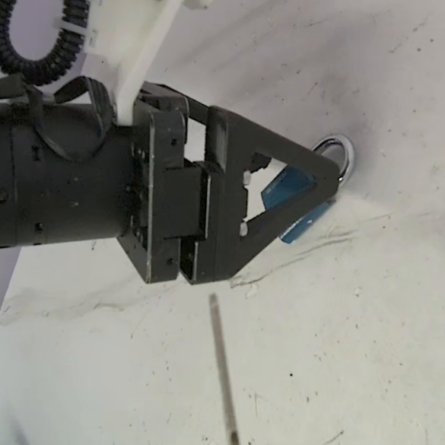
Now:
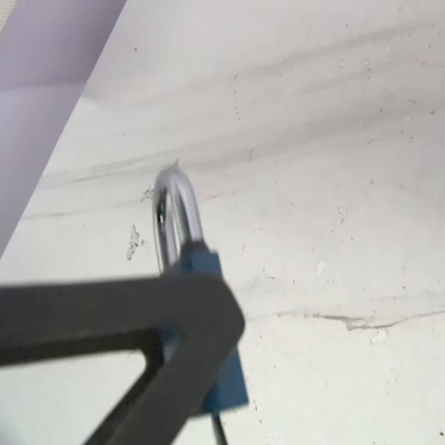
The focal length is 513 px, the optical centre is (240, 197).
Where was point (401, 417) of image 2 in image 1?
[263, 363]
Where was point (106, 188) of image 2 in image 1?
hidden
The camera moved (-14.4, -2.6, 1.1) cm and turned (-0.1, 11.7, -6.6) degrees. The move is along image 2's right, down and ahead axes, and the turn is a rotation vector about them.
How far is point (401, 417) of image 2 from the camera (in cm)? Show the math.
In image 1: (263, 363)
Lens distortion: small, but non-square pixels can throw off triangulation
Depth by eye ≈ 27.9 cm
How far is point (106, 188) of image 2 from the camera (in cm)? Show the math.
In image 1: hidden, so can't triangulate
Depth by eye ≈ 48.1 cm
